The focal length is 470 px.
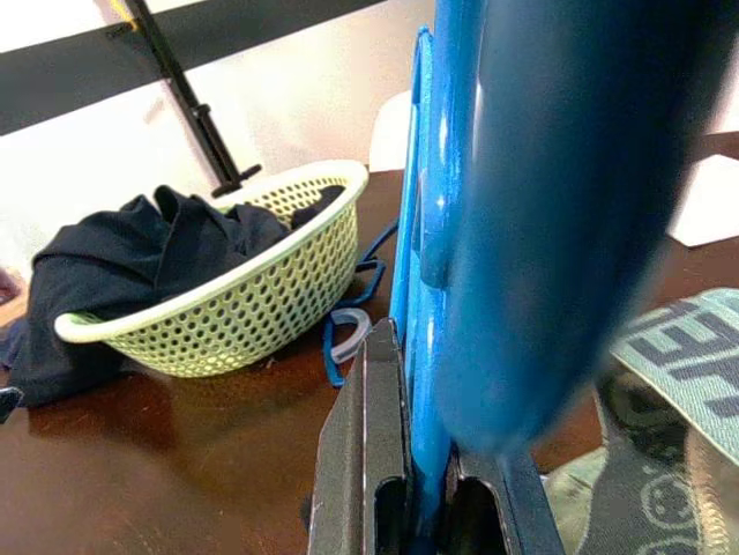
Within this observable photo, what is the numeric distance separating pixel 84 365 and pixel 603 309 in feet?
1.52

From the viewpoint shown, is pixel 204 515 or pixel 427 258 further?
pixel 204 515

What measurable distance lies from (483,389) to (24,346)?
484mm

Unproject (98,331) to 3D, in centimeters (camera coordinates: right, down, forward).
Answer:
(-17.7, 3.9, 30.3)

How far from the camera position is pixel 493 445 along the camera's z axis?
0.07 meters

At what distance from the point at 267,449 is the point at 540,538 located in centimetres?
25.5

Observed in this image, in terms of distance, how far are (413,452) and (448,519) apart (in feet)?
0.04

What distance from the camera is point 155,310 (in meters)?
0.30

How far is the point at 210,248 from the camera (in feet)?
1.65

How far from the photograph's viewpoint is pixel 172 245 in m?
0.48

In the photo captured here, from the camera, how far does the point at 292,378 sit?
35.1 centimetres

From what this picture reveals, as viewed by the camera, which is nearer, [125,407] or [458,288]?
[458,288]

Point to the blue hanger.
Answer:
(525, 208)

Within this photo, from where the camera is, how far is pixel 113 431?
14.91 inches

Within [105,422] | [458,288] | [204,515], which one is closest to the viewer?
[458,288]

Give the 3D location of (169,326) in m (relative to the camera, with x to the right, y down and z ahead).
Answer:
(-0.135, 0.037, 0.312)

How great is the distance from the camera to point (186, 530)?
253 millimetres

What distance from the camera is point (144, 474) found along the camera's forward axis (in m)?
0.31
